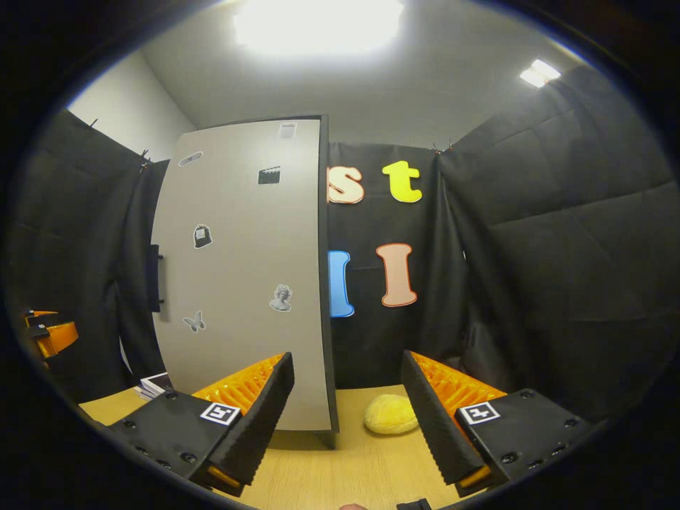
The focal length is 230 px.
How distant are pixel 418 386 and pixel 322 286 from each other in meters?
0.274

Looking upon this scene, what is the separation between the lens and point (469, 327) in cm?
78.3

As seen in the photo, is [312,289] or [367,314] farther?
[367,314]

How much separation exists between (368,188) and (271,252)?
2.420 feet

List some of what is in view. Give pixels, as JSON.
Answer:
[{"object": "wooden table", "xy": [348, 468]}]

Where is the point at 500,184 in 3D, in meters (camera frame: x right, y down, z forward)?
(0.590, -0.302, 0.646)

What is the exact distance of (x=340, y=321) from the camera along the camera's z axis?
0.841 metres

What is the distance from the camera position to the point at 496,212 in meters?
0.674

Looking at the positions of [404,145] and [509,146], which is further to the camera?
[404,145]

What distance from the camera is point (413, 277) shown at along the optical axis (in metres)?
0.905

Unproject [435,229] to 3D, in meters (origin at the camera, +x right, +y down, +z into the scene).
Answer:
(0.431, -0.130, 0.948)

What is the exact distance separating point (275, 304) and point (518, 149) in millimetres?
927

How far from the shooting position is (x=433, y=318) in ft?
2.825

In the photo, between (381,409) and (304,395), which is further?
(381,409)

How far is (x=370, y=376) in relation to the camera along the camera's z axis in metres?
0.806

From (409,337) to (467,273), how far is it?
394 mm

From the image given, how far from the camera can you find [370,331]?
0.847 metres

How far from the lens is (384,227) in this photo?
3.092 feet
